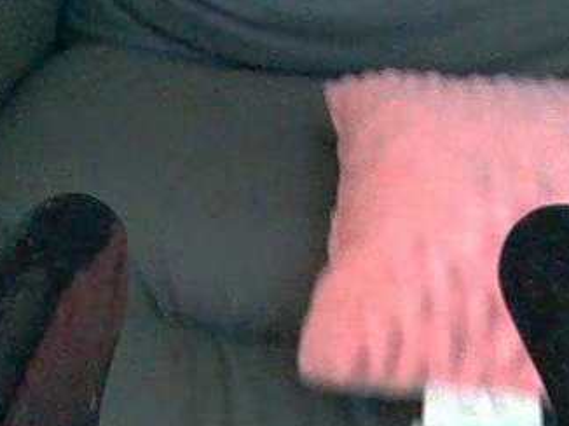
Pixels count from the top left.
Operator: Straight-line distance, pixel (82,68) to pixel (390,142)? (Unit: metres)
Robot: Just about 0.275 metres.
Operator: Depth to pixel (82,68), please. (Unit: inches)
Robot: About 20.9 inches from the camera.
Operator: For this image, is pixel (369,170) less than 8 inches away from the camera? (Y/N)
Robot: N.
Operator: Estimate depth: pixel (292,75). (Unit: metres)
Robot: Around 0.571 metres.
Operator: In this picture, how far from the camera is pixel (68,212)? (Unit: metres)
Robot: That's 0.096 metres.
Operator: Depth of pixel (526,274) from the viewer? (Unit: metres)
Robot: Pixel (526,274) sits about 0.098 metres away.
